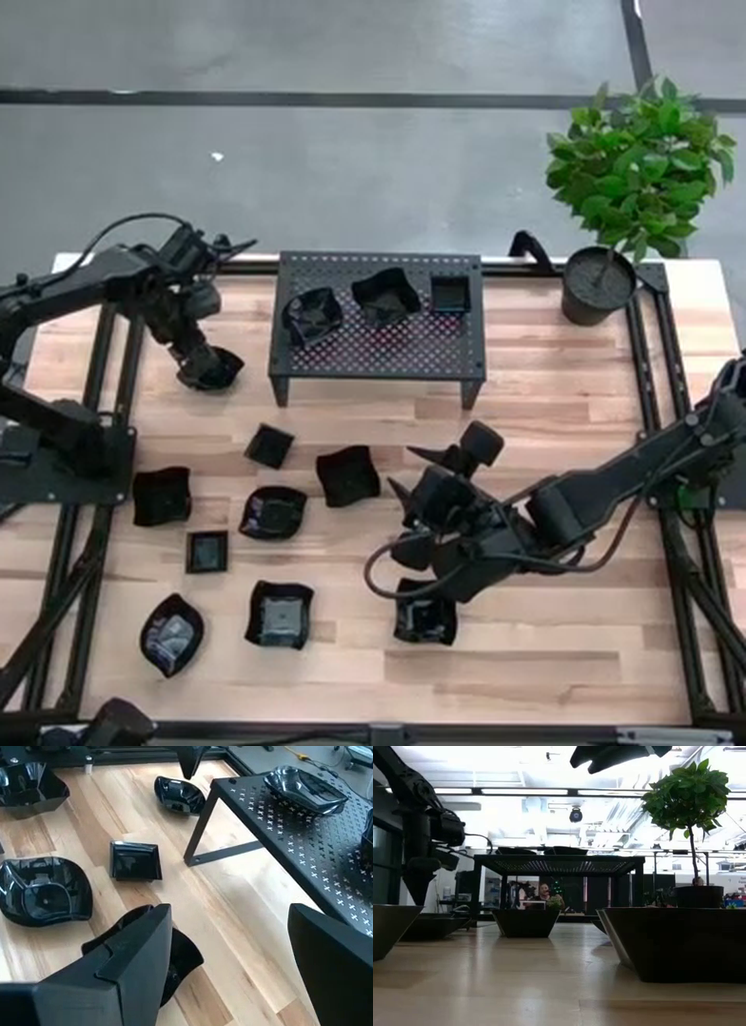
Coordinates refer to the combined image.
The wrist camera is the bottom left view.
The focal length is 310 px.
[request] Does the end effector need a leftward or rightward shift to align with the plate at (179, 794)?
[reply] left
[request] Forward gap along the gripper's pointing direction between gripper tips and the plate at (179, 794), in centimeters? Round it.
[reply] around 42 centimetres
